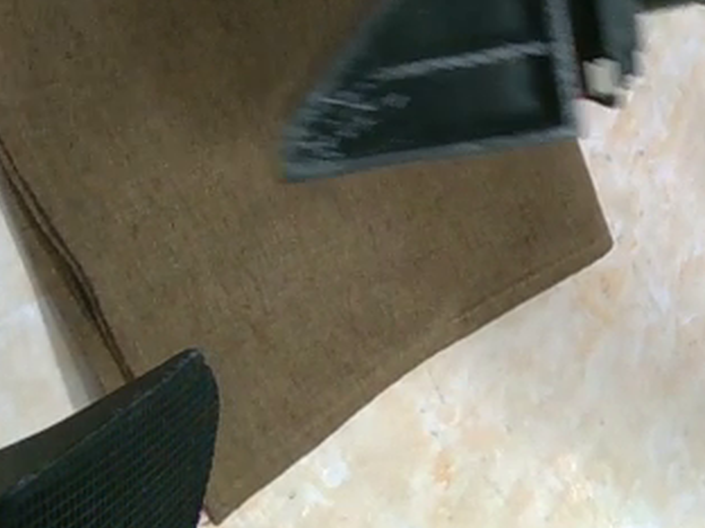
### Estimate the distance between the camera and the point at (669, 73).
Approx. 52.1 cm

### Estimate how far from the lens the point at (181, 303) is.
Approx. 34.0 cm

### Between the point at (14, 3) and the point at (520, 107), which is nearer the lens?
The point at (520, 107)

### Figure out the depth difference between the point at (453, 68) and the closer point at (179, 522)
Approx. 11.3 cm

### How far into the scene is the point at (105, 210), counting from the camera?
Approx. 32.6 cm

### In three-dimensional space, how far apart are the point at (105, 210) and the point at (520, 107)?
Approx. 14.5 cm

